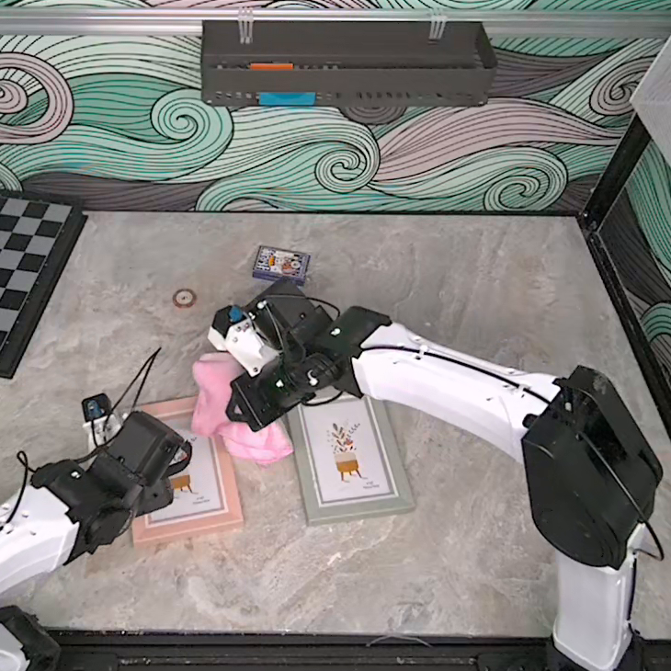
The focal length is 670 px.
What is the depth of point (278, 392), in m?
0.76
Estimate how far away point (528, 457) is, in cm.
49.4
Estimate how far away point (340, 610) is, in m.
0.81
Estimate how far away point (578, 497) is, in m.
0.48
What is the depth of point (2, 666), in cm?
60.5
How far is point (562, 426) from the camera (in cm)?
49.0
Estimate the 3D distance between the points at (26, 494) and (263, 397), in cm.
29.6
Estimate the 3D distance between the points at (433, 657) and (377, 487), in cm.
20.3
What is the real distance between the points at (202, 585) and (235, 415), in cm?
21.1
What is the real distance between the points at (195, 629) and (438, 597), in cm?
29.8
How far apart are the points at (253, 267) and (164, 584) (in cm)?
51.5
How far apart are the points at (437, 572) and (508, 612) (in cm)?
9.0
